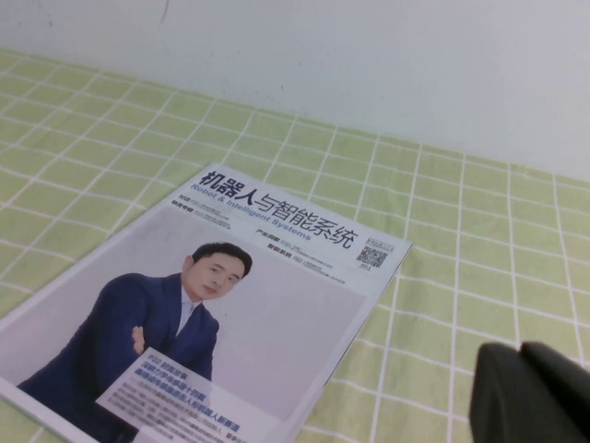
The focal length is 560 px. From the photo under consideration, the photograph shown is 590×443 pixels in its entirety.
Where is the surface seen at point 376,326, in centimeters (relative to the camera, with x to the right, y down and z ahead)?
(6.3, 7.0, 42.3)

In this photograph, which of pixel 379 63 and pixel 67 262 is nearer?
pixel 67 262

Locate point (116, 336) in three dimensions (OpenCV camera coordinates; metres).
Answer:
(-0.120, 0.070, 0.382)

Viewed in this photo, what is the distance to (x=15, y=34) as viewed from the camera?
67.9 cm

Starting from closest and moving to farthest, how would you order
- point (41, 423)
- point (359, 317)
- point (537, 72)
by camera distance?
point (41, 423), point (359, 317), point (537, 72)

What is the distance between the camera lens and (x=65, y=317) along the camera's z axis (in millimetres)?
389

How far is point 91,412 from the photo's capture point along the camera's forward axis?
340 millimetres

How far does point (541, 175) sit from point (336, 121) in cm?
23.1

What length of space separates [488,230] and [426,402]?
0.214 meters

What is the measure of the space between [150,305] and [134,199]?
125 mm

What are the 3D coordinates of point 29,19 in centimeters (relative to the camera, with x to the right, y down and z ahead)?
(-31.1, -25.1, 66.2)

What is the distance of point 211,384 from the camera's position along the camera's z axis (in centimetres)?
36.5

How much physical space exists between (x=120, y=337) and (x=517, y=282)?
326 millimetres

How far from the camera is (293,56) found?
602 mm

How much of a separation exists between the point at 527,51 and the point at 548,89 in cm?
4.7

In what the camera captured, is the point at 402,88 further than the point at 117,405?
Yes

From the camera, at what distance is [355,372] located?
38.9 centimetres

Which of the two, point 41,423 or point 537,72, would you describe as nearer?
point 41,423

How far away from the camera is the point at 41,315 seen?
1.271ft

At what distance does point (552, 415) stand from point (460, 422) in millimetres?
310

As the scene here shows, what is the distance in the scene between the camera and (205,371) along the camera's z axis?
37.2 centimetres

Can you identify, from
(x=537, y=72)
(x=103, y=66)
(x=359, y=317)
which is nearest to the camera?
(x=359, y=317)

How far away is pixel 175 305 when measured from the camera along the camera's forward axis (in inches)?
16.12
